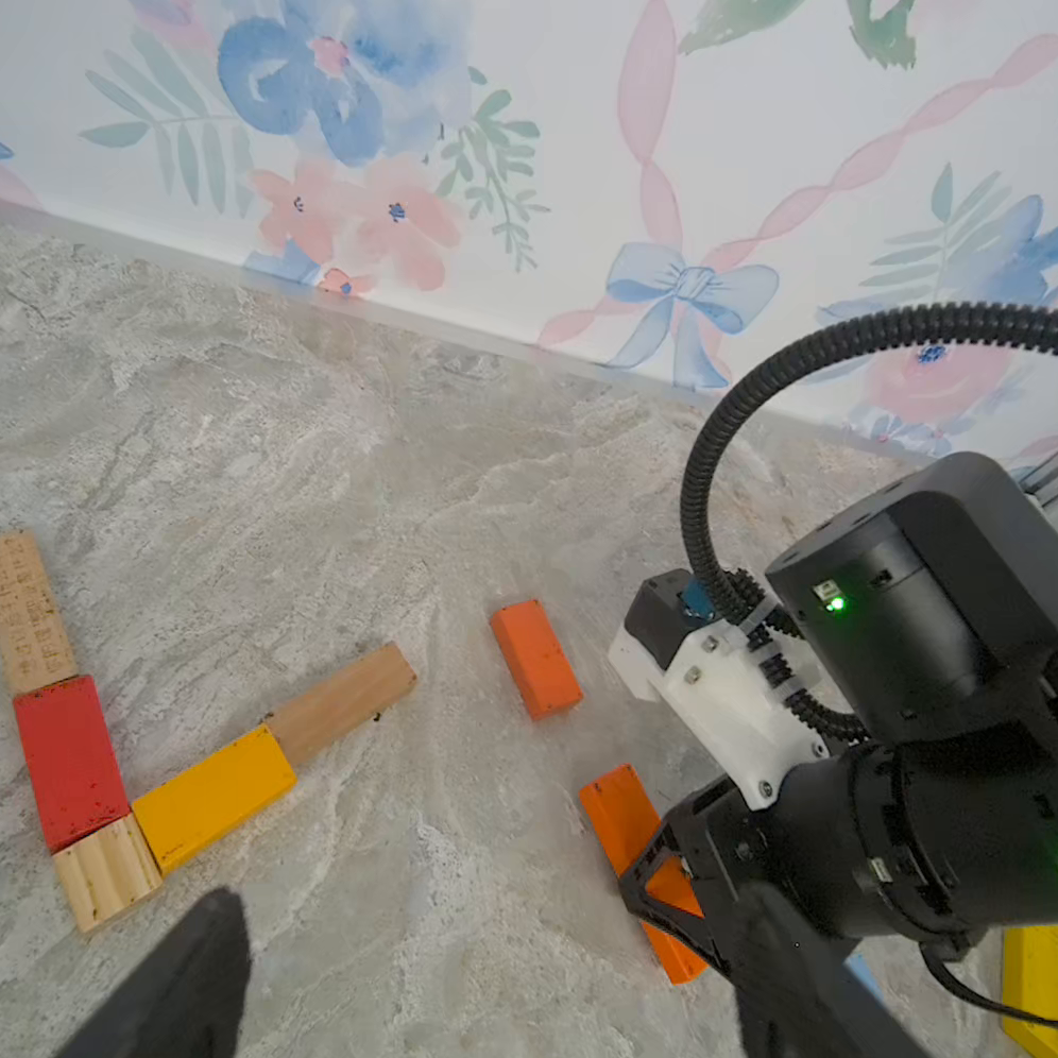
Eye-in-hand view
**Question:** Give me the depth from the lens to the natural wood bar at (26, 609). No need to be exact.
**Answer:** 31 centimeters.

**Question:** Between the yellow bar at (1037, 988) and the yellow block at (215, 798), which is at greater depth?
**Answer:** The yellow bar.

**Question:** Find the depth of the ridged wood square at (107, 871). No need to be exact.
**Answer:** 27 centimeters.

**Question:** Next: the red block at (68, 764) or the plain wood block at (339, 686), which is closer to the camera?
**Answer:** The red block.

